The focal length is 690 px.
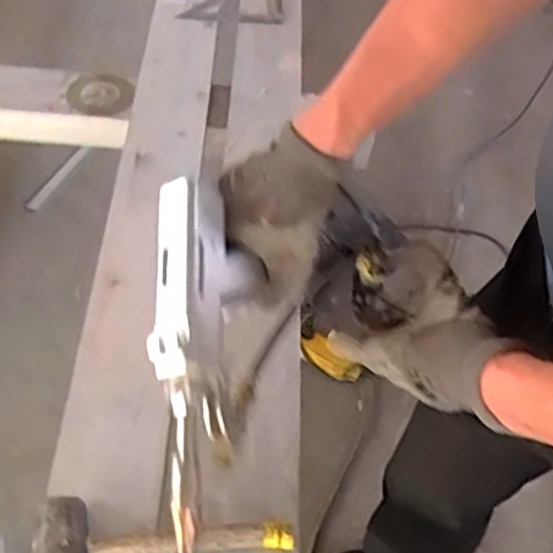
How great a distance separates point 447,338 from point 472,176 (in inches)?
51.95

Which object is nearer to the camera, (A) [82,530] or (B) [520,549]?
(A) [82,530]

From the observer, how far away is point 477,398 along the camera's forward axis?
1.536 ft

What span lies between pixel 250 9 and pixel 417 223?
675mm

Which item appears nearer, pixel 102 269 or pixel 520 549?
pixel 102 269

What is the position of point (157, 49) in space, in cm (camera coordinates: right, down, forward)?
(-21.1, -40.1, 122.0)

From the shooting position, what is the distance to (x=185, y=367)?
0.42 meters

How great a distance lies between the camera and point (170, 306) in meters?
0.44

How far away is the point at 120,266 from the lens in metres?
0.94

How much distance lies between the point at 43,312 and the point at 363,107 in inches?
47.03

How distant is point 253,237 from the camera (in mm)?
488

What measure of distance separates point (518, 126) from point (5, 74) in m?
1.20

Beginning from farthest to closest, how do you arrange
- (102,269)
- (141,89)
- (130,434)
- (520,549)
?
(520,549), (141,89), (102,269), (130,434)

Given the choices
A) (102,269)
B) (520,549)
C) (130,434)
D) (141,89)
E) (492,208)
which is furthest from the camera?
(492,208)

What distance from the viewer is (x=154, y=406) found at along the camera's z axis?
0.83 m

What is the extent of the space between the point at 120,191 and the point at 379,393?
640 mm

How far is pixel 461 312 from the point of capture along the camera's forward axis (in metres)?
0.50

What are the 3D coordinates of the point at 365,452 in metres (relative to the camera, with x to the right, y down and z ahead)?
(0.167, 0.330, 1.291)

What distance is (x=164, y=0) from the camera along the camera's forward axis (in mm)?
1321

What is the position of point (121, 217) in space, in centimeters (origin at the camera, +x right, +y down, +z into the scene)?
(-22.6, -8.7, 100.5)

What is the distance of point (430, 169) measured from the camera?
170.8 cm

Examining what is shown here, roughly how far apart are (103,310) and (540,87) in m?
1.33

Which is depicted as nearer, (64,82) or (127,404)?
(127,404)
